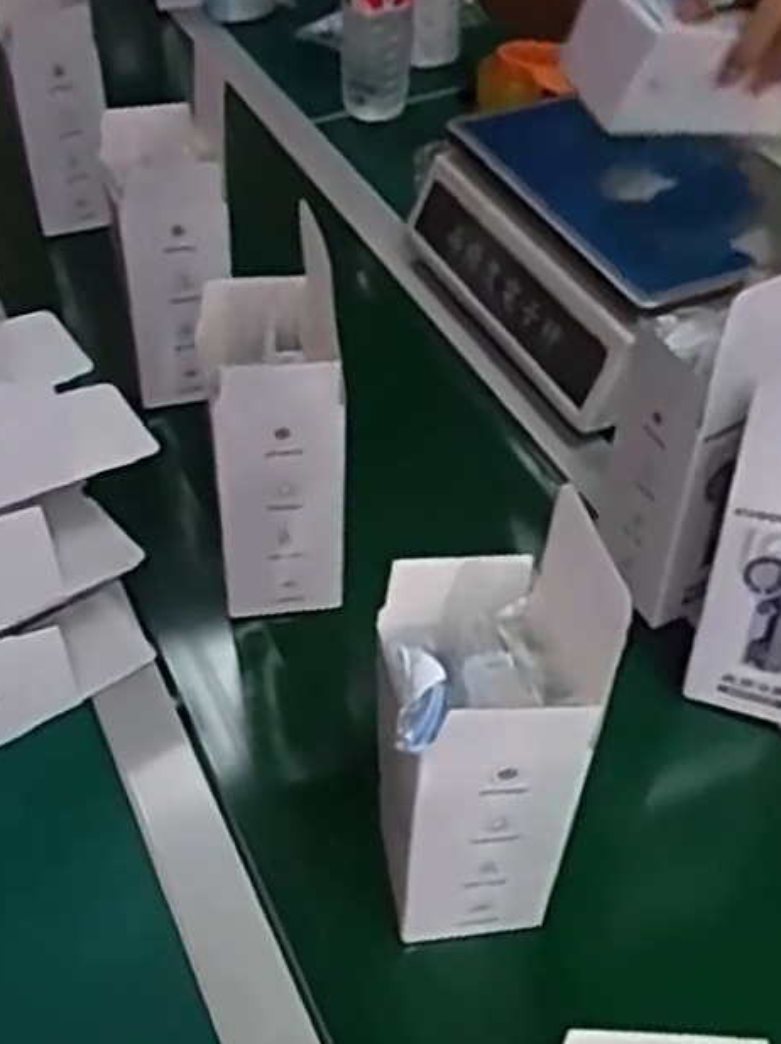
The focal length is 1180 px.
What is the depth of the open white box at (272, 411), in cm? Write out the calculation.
Edge pixels: (298, 207), (340, 603)
Real span: about 22.8 cm
Apparent span = sqrt((340 - 298)^2 + (603 - 207)^2) = 398 px
Distance from the camera = focal length * real span / apparent span = 1180 * 22.8 / 398 = 67.6 cm
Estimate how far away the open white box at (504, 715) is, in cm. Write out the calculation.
Edge pixels: (570, 487), (403, 941)
Real span: about 21.6 cm
Apparent span = sqrt((570 - 403)^2 + (941 - 487)^2) = 484 px
Distance from the camera = focal length * real span / apparent span = 1180 * 21.6 / 484 = 52.7 cm
